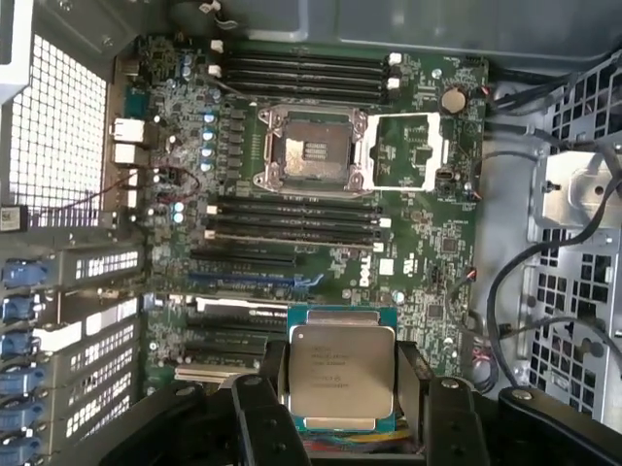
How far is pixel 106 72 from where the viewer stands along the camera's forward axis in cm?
29.2

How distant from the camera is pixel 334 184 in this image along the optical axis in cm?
33.0

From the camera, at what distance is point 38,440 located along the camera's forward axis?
22.2 cm

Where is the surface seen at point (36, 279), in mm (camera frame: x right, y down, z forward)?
(-156, 23, 215)

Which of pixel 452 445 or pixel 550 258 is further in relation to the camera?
pixel 550 258

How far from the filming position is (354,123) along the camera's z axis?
0.33 meters

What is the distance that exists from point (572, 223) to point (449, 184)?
0.10m

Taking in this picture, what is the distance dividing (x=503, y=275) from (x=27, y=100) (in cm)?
37.0

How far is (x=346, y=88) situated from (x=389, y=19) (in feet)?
0.20

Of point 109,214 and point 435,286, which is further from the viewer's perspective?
point 435,286

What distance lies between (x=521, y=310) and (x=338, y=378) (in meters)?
0.27

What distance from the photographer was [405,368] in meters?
0.14

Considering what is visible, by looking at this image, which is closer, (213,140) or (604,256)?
(604,256)

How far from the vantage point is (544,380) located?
12.66 inches

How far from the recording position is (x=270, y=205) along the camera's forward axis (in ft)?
1.08

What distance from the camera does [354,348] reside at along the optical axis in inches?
6.14

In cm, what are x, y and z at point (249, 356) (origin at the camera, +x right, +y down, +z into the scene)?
(-5.5, 10.4, 33.4)
